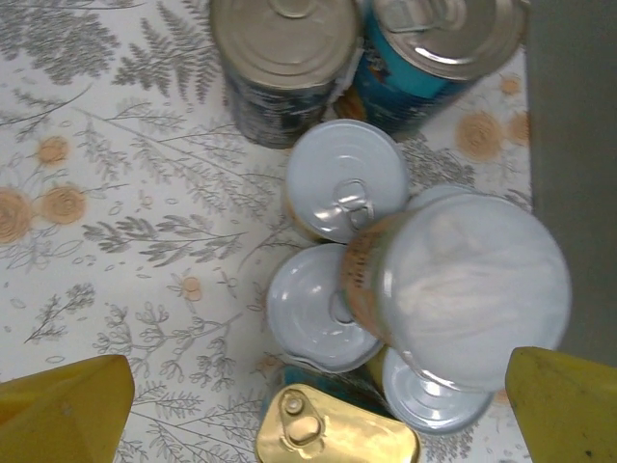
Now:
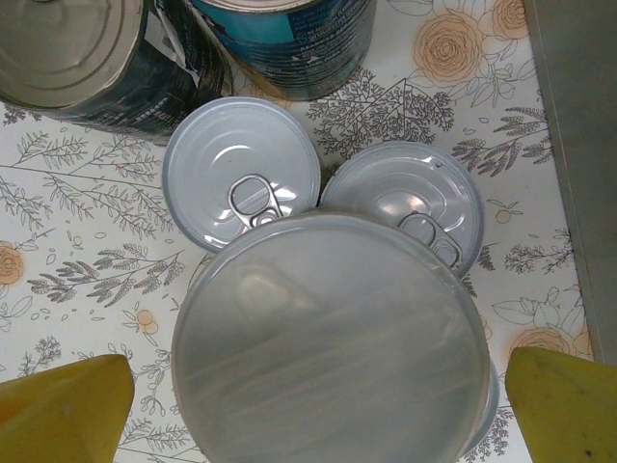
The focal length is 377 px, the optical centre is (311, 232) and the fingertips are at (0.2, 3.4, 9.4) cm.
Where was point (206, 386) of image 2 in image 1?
[414, 283]
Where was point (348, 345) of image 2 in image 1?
[499, 275]
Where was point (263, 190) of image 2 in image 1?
[362, 194]
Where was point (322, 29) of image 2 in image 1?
[445, 97]
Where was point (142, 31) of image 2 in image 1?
[348, 59]
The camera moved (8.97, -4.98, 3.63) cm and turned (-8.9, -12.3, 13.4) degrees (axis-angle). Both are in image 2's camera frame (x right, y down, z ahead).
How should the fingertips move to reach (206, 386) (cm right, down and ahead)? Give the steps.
Match in image 1: (414, 283)
Lens distortion: small
With the camera's turn undone = (414, 283) rotated by (8.9, 12.3, -13.4) degrees = (510, 189)
Parallax in x = 510 - 206 = 304 px
Pixels from centre = 510 - 311 = 199 px
Depth = (focal length * move right - pixels from centre * move ahead) / parallax = (377 * 8.97 - 199 * 3.63) / 304 = (3381.69 - 722.37) / 304 = 2659.32 / 304 = 8.7 cm
Right of the camera = (x - centre x) * depth / focal length = (206 - 311) * 8.7 / 377 = -2.4 cm
Down from the camera = (y - centre y) * depth / focal length = (386 - 232) * 8.7 / 377 = 3.6 cm
Offset = (right, down, depth) - fingertips = (-2.4, 3.6, 8.7) - (0.2, 3.4, 9.4) = (-2.6, 0.2, -0.7) cm
Between the fingers? maybe
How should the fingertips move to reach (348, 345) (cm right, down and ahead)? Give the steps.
Match in image 1: (499, 275)
Lens distortion: small
With the camera's turn undone = (499, 275) rotated by (8.9, 12.3, -13.4) degrees = (613, 157)
Parallax in x = 613 - 348 = 265 px
Pixels from centre = 613 - 311 = 302 px
Depth = (focal length * move right - pixels from centre * move ahead) / parallax = (377 * 8.97 - 302 * 3.63) / 265 = (3381.69 - 1096.26) / 265 = 2285.43 / 265 = 8.6 cm
Right of the camera = (x - centre x) * depth / focal length = (348 - 311) * 8.6 / 377 = 0.8 cm
Down from the camera = (y - centre y) * depth / focal length = (345 - 232) * 8.6 / 377 = 2.6 cm
Offset = (right, down, depth) - fingertips = (0.8, 2.6, 8.6) - (0.2, 3.4, 9.4) = (0.6, -0.8, -0.8) cm
Between the fingers? maybe
